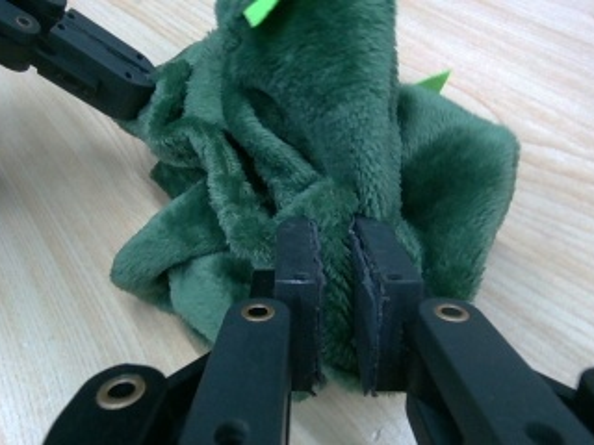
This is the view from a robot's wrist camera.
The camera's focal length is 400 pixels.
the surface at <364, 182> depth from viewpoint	9cm
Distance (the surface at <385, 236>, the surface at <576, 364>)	10cm
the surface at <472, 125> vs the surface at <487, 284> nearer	the surface at <472, 125>
